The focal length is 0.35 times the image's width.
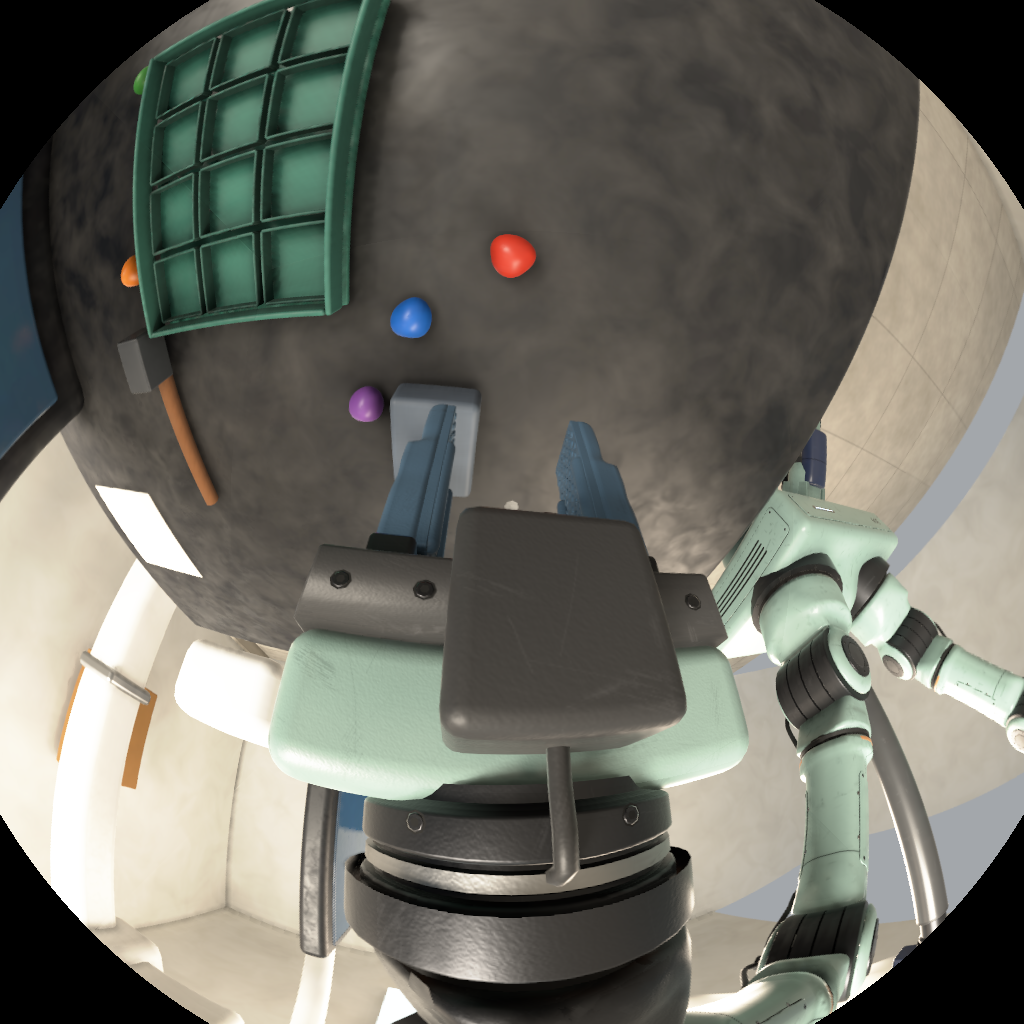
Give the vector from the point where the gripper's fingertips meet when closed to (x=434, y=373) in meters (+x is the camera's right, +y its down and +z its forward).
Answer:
(-0.048, -0.057, 0.060)

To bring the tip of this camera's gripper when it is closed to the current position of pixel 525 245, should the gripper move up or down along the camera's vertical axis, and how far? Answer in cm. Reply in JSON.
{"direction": "up", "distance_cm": 10.2}

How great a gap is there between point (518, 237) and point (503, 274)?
22mm

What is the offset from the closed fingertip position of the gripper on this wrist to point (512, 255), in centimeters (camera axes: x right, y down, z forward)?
(0.2, -9.5, -0.9)

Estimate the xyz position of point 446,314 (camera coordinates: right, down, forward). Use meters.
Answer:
(-0.039, -0.117, 0.187)

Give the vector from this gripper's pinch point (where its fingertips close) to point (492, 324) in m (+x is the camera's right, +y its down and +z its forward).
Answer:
(-0.010, -0.079, 0.038)

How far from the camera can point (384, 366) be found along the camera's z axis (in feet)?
0.685

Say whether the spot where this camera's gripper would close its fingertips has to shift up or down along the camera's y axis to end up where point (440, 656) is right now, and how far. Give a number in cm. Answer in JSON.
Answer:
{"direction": "down", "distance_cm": 5.8}

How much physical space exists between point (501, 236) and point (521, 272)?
0.074 feet

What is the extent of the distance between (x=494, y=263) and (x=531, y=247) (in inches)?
0.83

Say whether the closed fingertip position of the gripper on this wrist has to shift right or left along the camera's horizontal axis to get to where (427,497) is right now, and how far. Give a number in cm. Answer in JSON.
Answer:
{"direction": "left", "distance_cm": 2.3}

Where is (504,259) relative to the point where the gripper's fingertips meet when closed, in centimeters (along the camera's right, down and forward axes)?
(-0.2, -9.4, -0.7)

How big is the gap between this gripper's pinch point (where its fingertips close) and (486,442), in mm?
102

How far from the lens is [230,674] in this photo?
51.6 cm

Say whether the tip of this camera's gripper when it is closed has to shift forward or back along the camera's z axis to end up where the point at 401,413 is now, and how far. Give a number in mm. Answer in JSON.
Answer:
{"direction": "forward", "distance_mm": 49}

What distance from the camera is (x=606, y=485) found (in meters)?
0.117

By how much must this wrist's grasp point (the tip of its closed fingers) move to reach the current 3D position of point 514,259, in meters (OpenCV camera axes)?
(0.003, -0.093, -0.008)

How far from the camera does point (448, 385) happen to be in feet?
0.726

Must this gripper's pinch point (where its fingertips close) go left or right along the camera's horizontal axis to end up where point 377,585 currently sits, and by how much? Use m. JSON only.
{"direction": "left", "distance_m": 0.026}

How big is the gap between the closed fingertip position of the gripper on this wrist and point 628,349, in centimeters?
11.4
